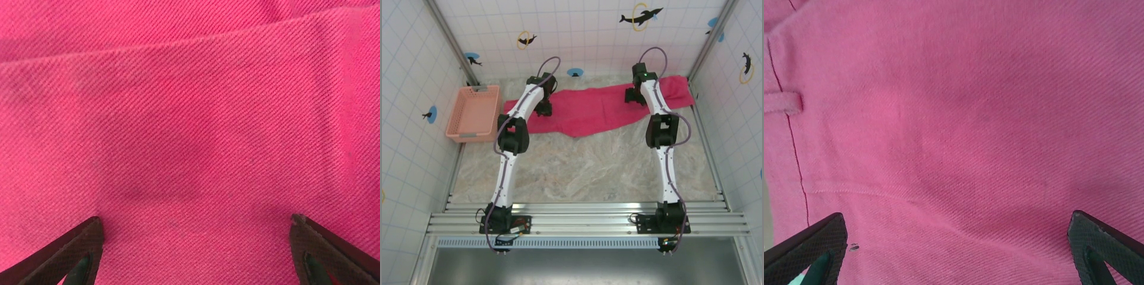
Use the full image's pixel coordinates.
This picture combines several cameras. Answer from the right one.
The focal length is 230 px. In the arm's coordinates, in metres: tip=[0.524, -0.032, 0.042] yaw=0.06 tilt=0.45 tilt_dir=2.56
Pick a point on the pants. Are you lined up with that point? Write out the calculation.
Pants: at (960, 119)
Going straight down, the gripper lands at: (971, 204)
Offset right in the image ≈ -0.009 m
Offset up in the image ≈ 0.041 m
Image right, in the arm's axes = (cos(yaw), sin(yaw)) = (cos(0.06), sin(0.06)) = (0.998, 0.060)
Image up, in the arm's axes = (-sin(yaw), cos(yaw)) = (-0.060, 0.998)
Move = offset right × image right + offset up × image up = -0.009 × (0.998, 0.060) + 0.041 × (-0.060, 0.998) = (-0.011, 0.040) m
New position = tip + move = (0.524, -0.032) + (-0.011, 0.040) = (0.513, 0.008) m
Length of the move = √((-0.011)² + 0.040²) = 0.041 m
Lined up (within 0.02 m)? 0.041 ≥ 0.02, so no
